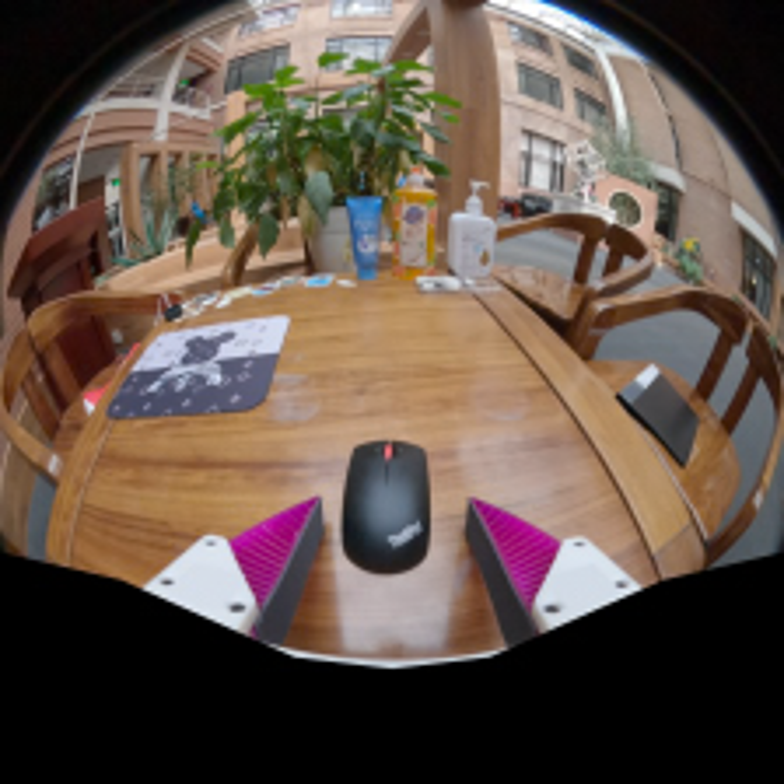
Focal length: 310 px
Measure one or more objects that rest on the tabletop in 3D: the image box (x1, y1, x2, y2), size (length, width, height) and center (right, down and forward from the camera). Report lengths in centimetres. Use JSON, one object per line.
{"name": "black computer mouse", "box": [343, 441, 430, 574], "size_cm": [8.9, 5.4, 2.7], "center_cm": [-0.3, 7.4, 19.1]}

